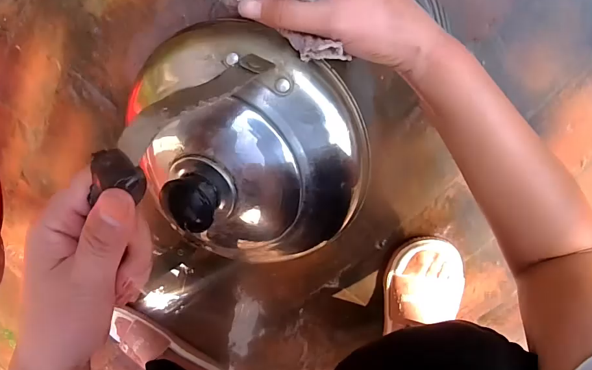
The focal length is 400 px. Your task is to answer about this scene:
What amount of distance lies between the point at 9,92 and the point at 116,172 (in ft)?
1.669

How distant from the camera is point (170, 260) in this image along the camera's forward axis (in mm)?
295

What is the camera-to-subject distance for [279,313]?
2.035 ft

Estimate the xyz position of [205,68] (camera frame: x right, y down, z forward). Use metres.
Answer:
(-0.054, -0.071, 0.230)

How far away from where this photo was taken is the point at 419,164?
18.98 inches

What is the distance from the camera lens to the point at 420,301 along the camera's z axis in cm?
51.1

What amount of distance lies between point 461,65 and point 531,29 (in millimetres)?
255

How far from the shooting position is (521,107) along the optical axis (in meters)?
0.428

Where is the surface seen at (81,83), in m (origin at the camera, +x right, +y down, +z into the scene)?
(-0.289, -0.140, 0.472)

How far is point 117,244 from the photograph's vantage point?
15.4cm

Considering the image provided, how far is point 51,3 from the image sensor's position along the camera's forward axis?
16.46 inches

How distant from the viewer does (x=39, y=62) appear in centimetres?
46.3

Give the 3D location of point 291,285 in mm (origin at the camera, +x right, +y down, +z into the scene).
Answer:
(-5, 149, 583)

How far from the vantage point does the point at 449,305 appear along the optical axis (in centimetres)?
52.5
